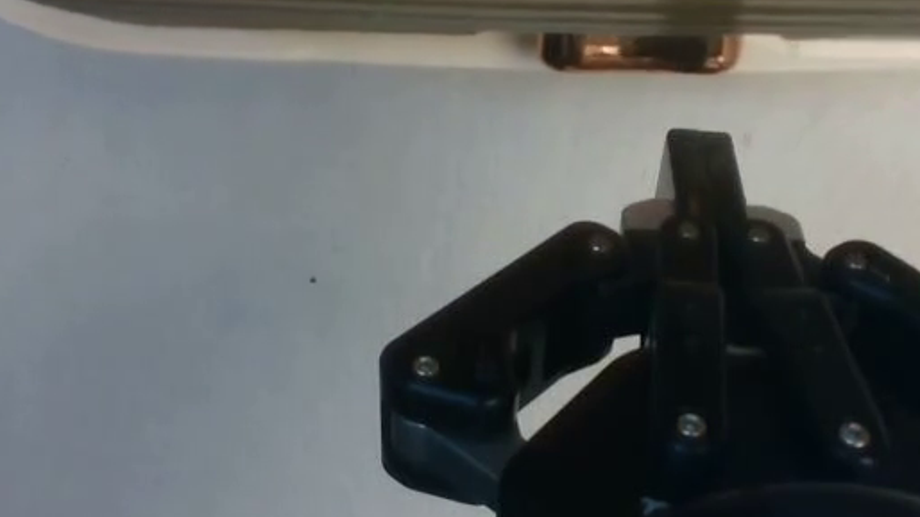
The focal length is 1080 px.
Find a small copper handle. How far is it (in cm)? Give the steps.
Location: (639, 54)
Endpoints: (541, 54), (738, 54)
Size in pixels = 738 - 541 = 197 px
True size ≈ 6.9 cm
Depth = focal length · true size / size in pixels = 1080 · 6.9 / 197 = 37.8 cm
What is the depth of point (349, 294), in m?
0.44
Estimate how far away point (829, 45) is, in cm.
40.0
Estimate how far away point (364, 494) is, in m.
0.49
